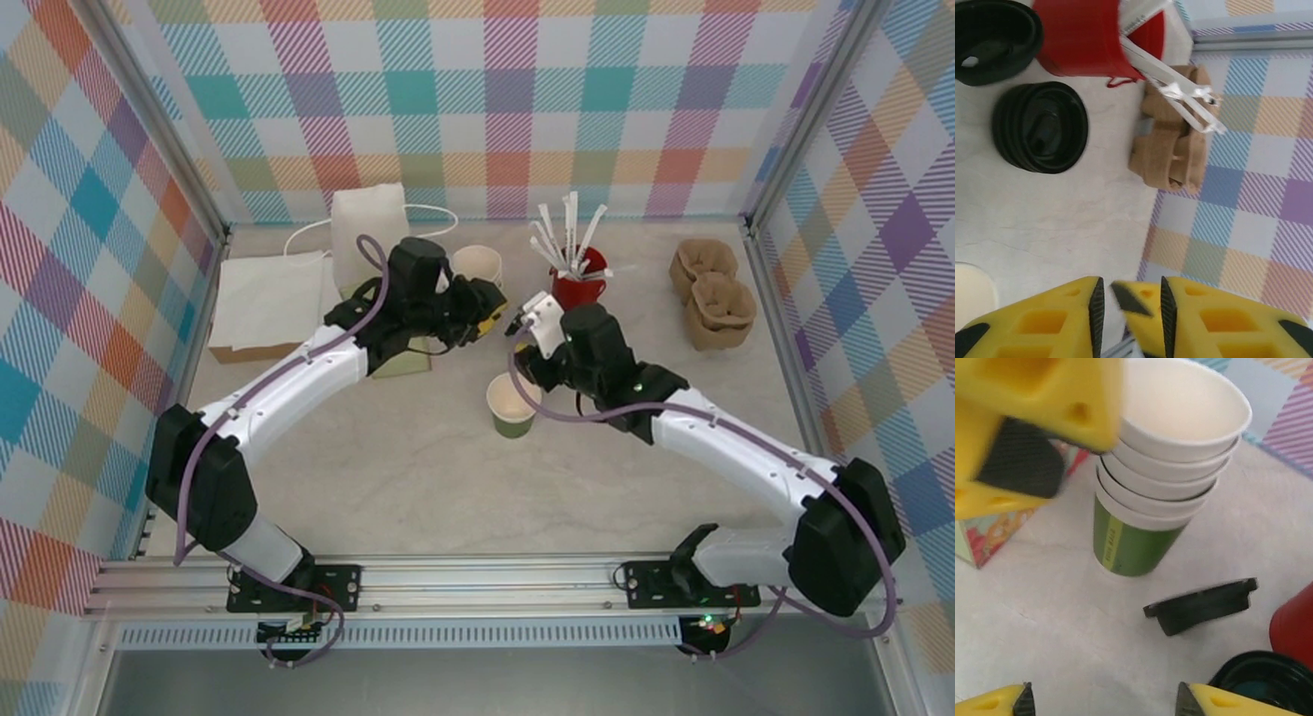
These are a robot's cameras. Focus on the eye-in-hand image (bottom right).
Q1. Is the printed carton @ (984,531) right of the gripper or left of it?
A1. left

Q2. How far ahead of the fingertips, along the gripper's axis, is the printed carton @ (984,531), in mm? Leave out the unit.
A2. 219

